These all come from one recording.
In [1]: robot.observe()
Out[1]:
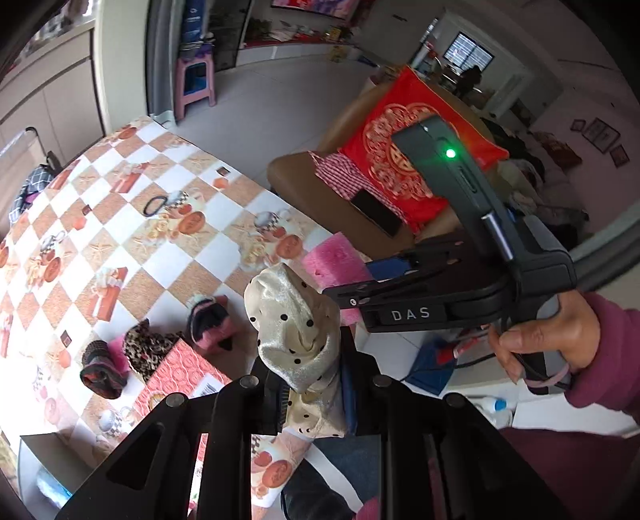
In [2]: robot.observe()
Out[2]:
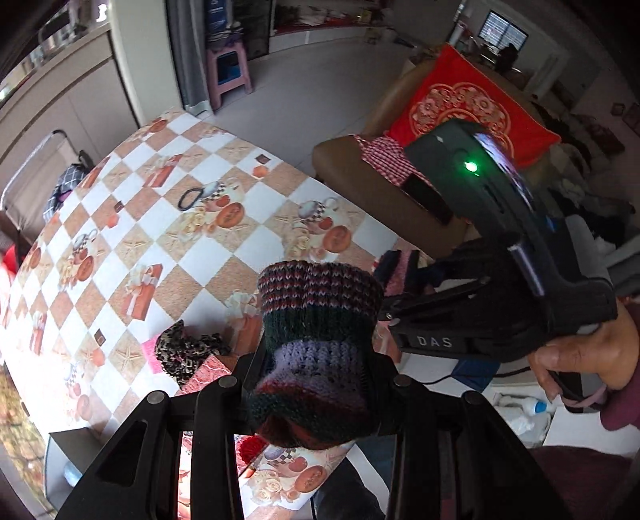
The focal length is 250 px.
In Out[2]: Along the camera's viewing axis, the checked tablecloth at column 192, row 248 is 346 millimetres out.
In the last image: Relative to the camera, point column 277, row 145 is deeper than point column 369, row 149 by 569 millimetres.
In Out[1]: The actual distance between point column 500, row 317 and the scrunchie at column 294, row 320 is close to 95 millimetres.
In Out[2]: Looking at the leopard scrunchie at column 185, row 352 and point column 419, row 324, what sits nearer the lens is point column 419, row 324.
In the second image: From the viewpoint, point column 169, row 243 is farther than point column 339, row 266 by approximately 252 millimetres.
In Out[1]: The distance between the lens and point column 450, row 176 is 91 millimetres.
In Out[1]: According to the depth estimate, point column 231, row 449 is 49 millimetres from the camera.
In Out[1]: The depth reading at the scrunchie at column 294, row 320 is 79 millimetres.
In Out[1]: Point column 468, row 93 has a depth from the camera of 3260 millimetres.
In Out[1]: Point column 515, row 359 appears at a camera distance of 120 millimetres.
